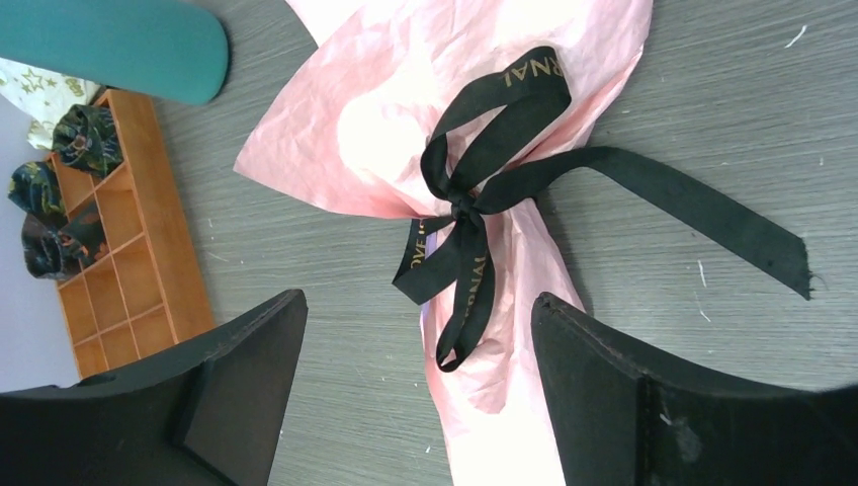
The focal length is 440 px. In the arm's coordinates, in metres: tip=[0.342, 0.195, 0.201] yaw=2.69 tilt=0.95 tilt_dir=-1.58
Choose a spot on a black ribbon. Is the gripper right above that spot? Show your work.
Black ribbon: at (528, 88)
Going straight down, the gripper lands at: (534, 268)
Offset right in the image ≈ 0.012 m
Offset up in the image ≈ 0.092 m
Image right, in the arm's axes = (cos(yaw), sin(yaw)) = (cos(2.69), sin(2.69)) = (-0.900, 0.436)
Image up, in the arm's axes = (-sin(yaw), cos(yaw)) = (-0.436, -0.900)
Move = offset right * image right + offset up * image up = 0.012 * (-0.900, 0.436) + 0.092 * (-0.436, -0.900) = (-0.051, -0.078) m
New position = tip + move = (0.342, 0.195) + (-0.051, -0.078) = (0.291, 0.117) m
Length of the move = sqrt((-0.051)^2 + (-0.078)^2) = 0.093 m
Lined up (within 0.02 m)? 0.093 >= 0.02, so no
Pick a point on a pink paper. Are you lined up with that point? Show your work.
Pink paper: at (335, 146)
Going straight down, the gripper lands at: (534, 268)
Offset right in the image ≈ -0.113 m
Offset up in the image ≈ 0.076 m
Image right, in the arm's axes = (cos(yaw), sin(yaw)) = (cos(2.69), sin(2.69)) = (-0.900, 0.436)
Image up, in the arm's axes = (-sin(yaw), cos(yaw)) = (-0.436, -0.900)
Move = offset right * image right + offset up * image up = -0.113 * (-0.900, 0.436) + 0.076 * (-0.436, -0.900) = (0.069, -0.118) m
New position = tip + move = (0.342, 0.195) + (0.069, -0.118) = (0.411, 0.077) m
Length of the move = sqrt(0.069^2 + (-0.118)^2) = 0.137 m
Lined up (within 0.02 m)? 0.137 >= 0.02, so no
